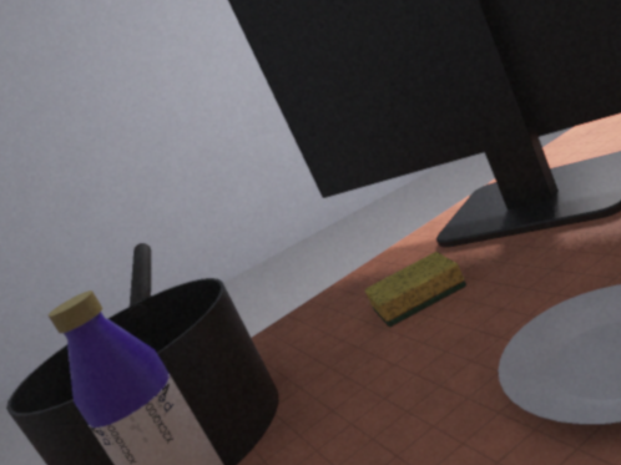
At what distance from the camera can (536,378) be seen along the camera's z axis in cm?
41.2

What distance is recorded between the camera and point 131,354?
405mm

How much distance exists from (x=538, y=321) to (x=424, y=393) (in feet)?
0.333

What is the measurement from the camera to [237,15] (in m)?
0.830

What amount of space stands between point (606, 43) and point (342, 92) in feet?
1.040

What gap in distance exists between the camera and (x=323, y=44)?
0.779 m

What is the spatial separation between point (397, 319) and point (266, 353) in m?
0.162

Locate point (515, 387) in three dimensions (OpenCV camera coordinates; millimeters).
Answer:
(135, 102, 407)

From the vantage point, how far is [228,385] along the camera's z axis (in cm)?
50.7

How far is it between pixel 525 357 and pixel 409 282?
18.7cm

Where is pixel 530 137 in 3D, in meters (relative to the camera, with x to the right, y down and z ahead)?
(0.237, -0.102, 0.665)

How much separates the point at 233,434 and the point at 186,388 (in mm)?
59

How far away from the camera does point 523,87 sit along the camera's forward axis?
2.198ft

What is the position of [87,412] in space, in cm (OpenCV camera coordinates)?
(-13.9, 11.2, 39.9)

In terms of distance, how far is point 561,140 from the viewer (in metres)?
0.907

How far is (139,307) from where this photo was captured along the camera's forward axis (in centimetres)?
64.7

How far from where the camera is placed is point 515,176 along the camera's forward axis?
0.693 meters
